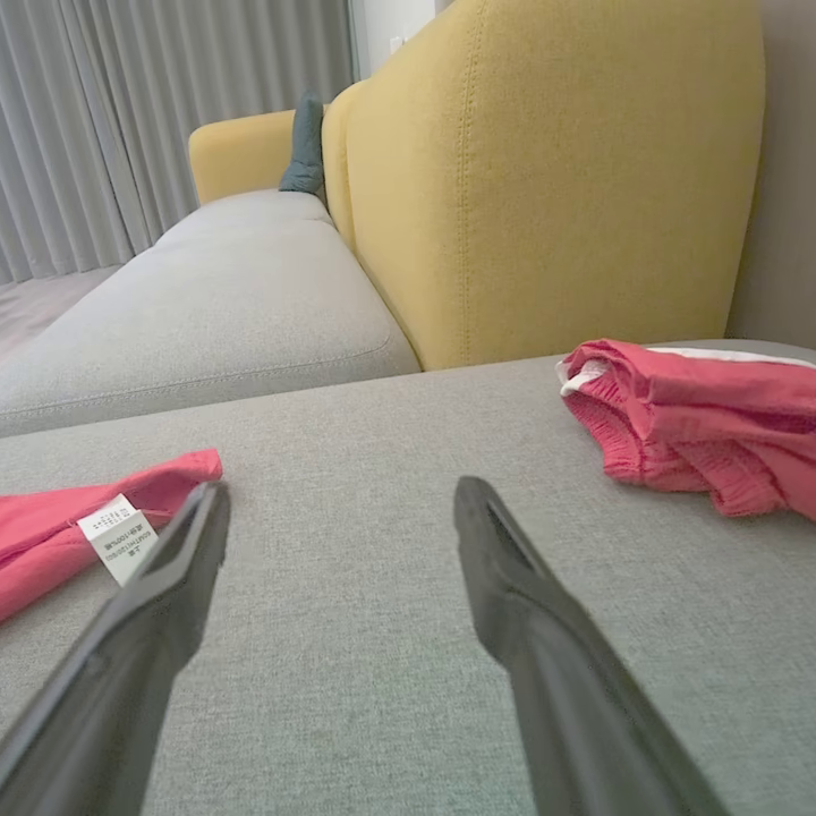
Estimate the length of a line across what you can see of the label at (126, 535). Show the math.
Physical span ≈ 2.6 cm
Endpoints: (97, 555), (148, 521)
Span in pixels = sqrt((148 - 97)^2 + (555 - 521)^2) = 61 px
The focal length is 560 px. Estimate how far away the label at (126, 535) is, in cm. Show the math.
Distance from the camera = focal length * physical span / span in pixels = 560 * 2.6 / 61 = 23.9 cm
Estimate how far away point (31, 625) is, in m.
0.24
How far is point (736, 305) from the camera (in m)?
0.58
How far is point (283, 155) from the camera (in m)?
2.55
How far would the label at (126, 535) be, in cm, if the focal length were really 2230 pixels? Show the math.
Distance from the camera = focal length * physical span / span in pixels = 2230 * 2.6 / 61 = 95.0 cm
